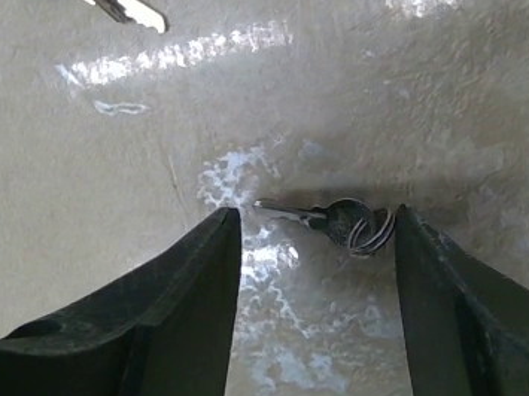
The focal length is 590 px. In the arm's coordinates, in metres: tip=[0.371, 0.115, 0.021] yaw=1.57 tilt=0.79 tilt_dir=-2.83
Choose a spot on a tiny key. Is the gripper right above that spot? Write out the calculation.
Tiny key: at (346, 224)
Where the gripper would land: (325, 213)
Offset right in the picture ≈ 0.006 m
Offset up in the picture ≈ -0.002 m
Picture right, in the arm's axes = (cos(yaw), sin(yaw)) = (cos(1.57), sin(1.57)) = (0.001, 1.000)
Picture up, in the arm's axes = (-sin(yaw), cos(yaw)) = (-1.000, 0.001)
Move = offset right × picture right + offset up × picture up = 0.006 × (0.001, 1.000) + (-0.002) × (-1.000, 0.001) = (0.002, 0.006) m
Goal = tip + move = (0.371, 0.115) + (0.002, 0.006) = (0.373, 0.121) m
Distance to move = √(0.002² + 0.006²) = 0.006 m
Lined up (within 0.02 m)? 0.006 < 0.02, so yes
